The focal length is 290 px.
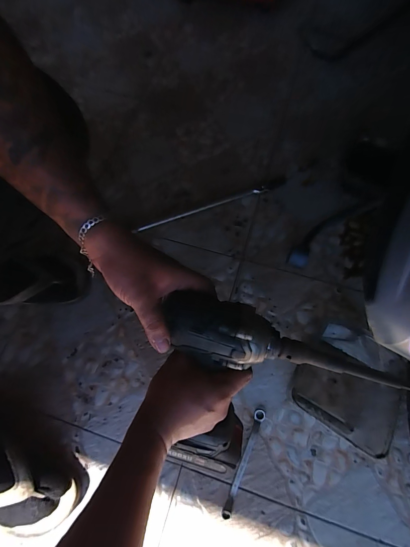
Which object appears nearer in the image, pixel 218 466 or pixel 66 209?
pixel 66 209

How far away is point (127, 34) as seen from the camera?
2.962 ft

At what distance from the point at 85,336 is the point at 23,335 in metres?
0.126

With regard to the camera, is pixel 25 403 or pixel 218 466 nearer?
pixel 218 466

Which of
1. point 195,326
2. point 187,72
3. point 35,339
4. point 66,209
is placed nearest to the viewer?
point 66,209

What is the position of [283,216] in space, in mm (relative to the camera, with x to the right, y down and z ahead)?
(176, -126, 642)

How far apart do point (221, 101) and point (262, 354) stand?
0.714 m

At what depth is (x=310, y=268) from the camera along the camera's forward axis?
0.605 meters

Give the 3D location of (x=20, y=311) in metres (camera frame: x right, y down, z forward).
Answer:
(-0.381, 0.079, 0.592)

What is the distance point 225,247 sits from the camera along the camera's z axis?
631 millimetres

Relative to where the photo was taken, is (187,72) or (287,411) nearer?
(287,411)

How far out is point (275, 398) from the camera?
52.1cm

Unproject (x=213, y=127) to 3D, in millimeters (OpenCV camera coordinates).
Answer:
(23, -372, 735)

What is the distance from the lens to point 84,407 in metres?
0.526

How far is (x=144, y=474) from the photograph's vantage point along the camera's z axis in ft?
0.869

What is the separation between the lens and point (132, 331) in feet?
1.889

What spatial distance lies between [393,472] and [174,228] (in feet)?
1.961

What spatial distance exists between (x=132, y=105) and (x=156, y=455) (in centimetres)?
82.1

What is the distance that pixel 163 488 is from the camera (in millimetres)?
480

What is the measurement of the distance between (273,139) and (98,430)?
0.741 meters

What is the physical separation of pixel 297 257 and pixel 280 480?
1.282 feet

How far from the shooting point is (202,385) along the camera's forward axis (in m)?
0.313

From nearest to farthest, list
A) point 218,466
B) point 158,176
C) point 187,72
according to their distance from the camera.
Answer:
point 218,466 → point 158,176 → point 187,72
